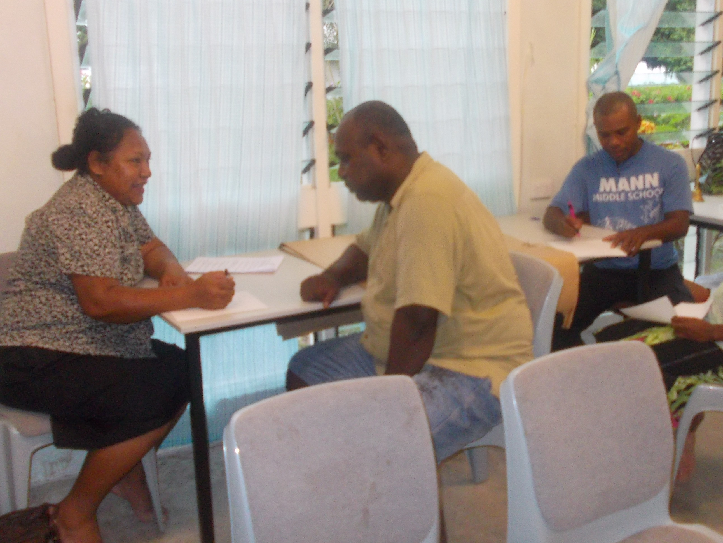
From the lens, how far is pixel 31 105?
259 centimetres

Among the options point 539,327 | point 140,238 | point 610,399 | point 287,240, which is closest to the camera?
point 610,399

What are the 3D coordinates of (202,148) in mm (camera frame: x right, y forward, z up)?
(-598, 2822, 464)

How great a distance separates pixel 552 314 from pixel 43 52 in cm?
191

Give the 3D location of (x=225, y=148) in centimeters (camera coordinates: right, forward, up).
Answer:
(-52, 286, 47)

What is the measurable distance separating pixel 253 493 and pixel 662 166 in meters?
2.43

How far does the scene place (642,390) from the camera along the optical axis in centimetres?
152

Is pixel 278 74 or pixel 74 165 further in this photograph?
pixel 278 74

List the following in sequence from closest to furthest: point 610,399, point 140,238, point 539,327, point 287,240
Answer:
point 610,399, point 539,327, point 140,238, point 287,240

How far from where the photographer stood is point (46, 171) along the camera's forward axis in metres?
2.65

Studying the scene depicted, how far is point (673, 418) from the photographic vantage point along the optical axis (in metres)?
2.26

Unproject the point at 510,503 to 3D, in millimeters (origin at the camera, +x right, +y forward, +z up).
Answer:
(293, 1436, -453)

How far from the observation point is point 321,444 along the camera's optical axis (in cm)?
132

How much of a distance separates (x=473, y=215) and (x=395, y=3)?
1.50 metres

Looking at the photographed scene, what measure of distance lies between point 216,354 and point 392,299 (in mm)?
1206

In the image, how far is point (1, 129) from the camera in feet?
8.40

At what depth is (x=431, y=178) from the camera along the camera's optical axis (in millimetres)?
1880

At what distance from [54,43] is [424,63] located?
1.43 m

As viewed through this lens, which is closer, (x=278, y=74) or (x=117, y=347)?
(x=117, y=347)

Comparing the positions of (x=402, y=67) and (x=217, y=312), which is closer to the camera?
(x=217, y=312)

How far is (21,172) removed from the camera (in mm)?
2614

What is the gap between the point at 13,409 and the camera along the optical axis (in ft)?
7.46

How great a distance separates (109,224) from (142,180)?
0.20 metres
